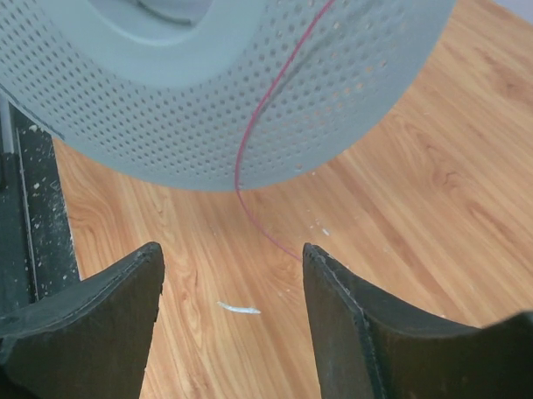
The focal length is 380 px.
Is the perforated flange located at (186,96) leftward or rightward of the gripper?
Left, I think.
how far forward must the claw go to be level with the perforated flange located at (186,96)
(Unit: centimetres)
4.9cm ahead.
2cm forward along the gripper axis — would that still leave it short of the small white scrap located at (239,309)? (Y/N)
Y
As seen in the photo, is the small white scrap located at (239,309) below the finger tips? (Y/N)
Y.
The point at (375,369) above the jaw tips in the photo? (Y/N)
N.
